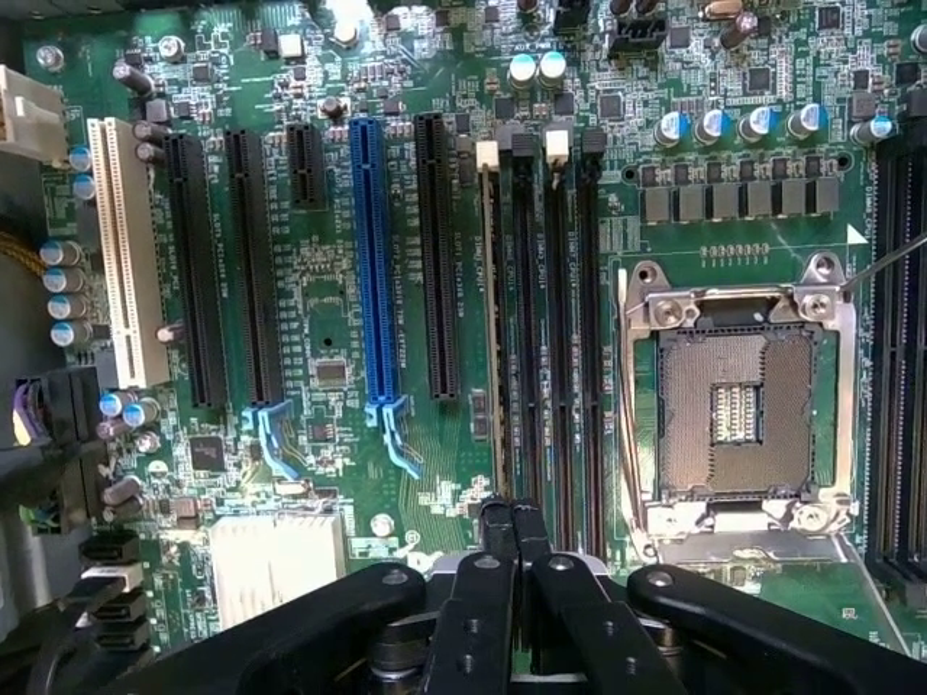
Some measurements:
[INFO] the ram at column 494, row 335 to the white clip at column 487, row 149 dist: 2.3 in
[INFO] the empty CPU socket width across: 1.9 in
[INFO] camera range to the ram: 7.3 in
[INFO] depth to the empty CPU socket: 7.4 in
